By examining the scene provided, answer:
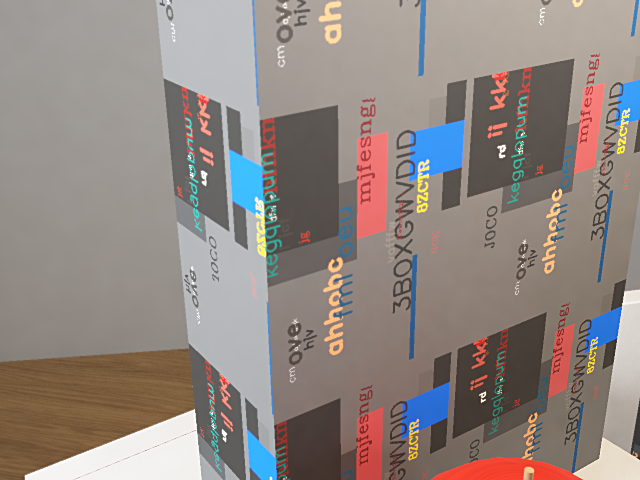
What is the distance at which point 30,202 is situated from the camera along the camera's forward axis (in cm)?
278.4

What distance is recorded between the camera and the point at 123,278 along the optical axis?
115.53 inches

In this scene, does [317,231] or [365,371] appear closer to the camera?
[317,231]

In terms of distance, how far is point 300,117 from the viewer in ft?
0.683

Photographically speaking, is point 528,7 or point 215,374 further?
point 215,374

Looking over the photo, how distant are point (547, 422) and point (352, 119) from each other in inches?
6.53

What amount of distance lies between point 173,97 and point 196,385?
0.332ft

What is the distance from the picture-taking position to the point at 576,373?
321 mm

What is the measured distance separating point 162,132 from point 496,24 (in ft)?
8.468

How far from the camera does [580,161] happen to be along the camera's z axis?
0.278 m

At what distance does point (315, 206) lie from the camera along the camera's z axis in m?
0.220

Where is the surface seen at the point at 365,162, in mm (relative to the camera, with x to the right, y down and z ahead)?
(12, -21, 225)

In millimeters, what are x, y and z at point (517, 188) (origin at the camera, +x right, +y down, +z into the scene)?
(63, -16, 265)

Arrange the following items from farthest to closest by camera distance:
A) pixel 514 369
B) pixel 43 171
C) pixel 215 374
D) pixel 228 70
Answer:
pixel 43 171
pixel 514 369
pixel 215 374
pixel 228 70

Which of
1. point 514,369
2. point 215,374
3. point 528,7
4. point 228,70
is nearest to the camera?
point 228,70

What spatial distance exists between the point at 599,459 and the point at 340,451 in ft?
0.496

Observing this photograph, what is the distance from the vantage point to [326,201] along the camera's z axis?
222 millimetres

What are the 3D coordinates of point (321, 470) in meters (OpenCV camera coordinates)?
(0.000, 0.071, 0.257)

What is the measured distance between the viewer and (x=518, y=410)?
0.307m

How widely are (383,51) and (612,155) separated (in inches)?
4.43

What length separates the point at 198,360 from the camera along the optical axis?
0.277 meters

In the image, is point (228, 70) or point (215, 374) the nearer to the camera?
point (228, 70)

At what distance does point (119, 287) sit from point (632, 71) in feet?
9.188
